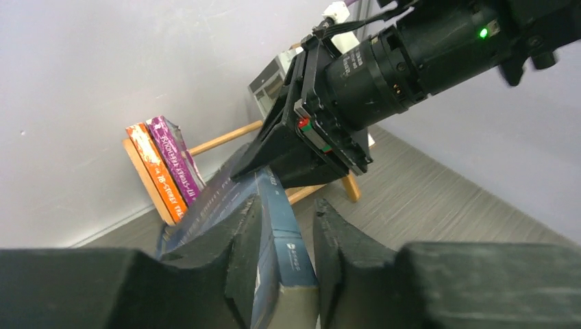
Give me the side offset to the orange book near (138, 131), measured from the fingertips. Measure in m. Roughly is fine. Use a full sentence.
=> I need to move sideways to line up with the orange book near (138, 131), and the move is 0.20 meters to the left.
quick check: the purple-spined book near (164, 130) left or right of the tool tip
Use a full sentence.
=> Horizontally, the purple-spined book near (164, 130) is offset from the gripper to the left.
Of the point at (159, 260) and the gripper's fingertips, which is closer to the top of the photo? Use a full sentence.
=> The gripper's fingertips are nearer the top of the photo than the point at (159, 260).
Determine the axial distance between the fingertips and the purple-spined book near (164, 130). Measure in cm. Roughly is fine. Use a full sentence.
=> The fingertips would draw level with the purple-spined book near (164, 130) after a forward move of 22 centimeters.
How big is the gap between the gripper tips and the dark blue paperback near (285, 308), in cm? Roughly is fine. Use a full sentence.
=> The dark blue paperback near (285, 308) sits 5 centimeters from the gripper's fingertips.
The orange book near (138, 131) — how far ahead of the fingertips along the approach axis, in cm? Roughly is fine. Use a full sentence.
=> Depth-wise, along the approach, the orange book near (138, 131) lies in front of the fingers by 21 centimeters.
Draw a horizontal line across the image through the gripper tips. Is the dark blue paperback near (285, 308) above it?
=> No.
